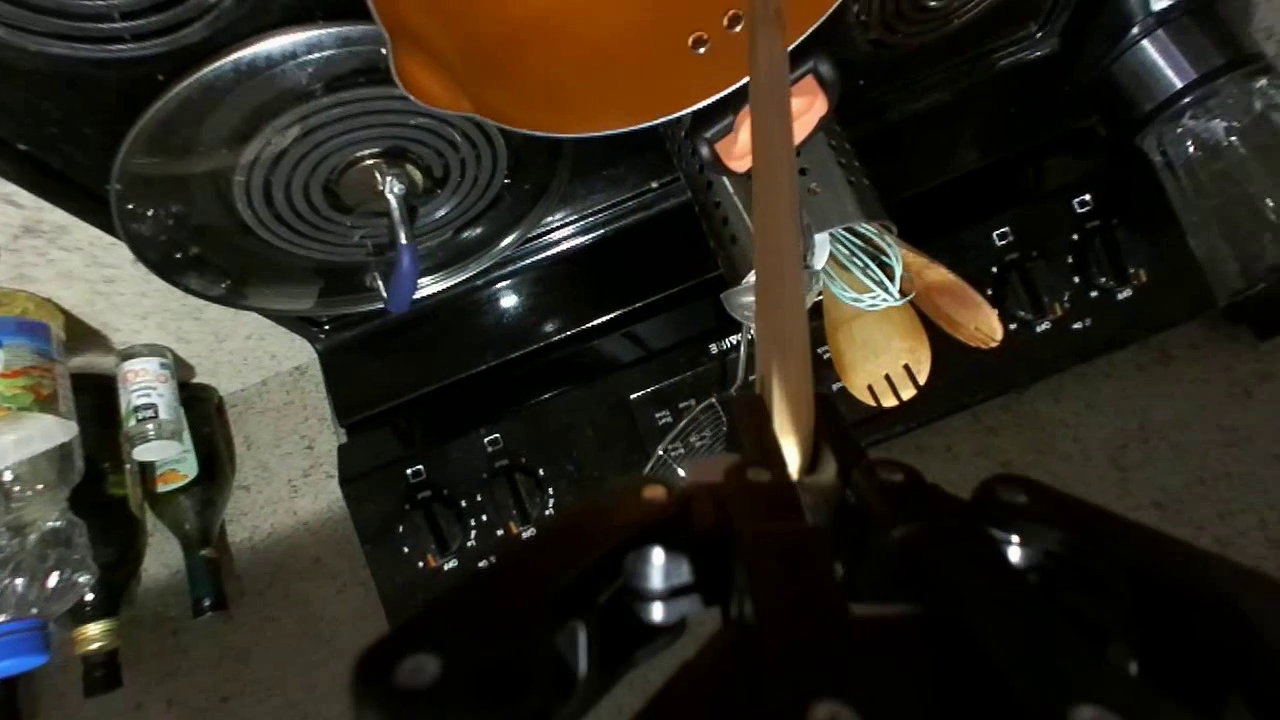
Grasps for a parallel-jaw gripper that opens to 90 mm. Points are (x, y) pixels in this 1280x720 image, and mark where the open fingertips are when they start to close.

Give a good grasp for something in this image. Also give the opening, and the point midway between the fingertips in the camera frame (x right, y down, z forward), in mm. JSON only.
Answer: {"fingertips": [[368, 245], [423, 242]], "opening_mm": 37, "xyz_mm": [-169, -80, 497]}

